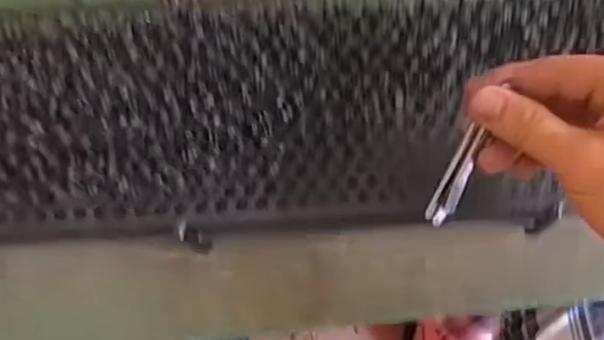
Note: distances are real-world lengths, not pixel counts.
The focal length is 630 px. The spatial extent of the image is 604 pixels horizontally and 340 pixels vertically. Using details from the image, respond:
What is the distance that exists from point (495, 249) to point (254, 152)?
168 mm

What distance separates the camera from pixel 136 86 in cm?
37.8

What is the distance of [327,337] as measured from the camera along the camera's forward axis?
985 millimetres

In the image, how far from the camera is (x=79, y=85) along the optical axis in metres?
0.382

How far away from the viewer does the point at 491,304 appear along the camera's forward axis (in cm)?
40.0

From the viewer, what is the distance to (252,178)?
0.364 m

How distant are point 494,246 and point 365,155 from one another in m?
0.110

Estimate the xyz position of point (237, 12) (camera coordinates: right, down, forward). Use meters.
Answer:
(-0.037, -0.091, 0.385)

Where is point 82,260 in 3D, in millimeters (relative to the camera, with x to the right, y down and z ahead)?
(-140, 59, 410)

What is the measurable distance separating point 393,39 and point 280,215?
0.121 metres

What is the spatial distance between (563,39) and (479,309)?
17.4 centimetres

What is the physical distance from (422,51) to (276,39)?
0.085 metres

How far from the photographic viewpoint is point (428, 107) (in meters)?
0.367

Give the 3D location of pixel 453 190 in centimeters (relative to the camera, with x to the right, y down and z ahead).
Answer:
(7.6, 1.1, 30.8)

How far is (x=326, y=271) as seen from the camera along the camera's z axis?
0.418 m

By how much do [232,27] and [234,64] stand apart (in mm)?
24

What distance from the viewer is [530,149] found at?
272mm

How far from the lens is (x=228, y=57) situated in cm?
37.4
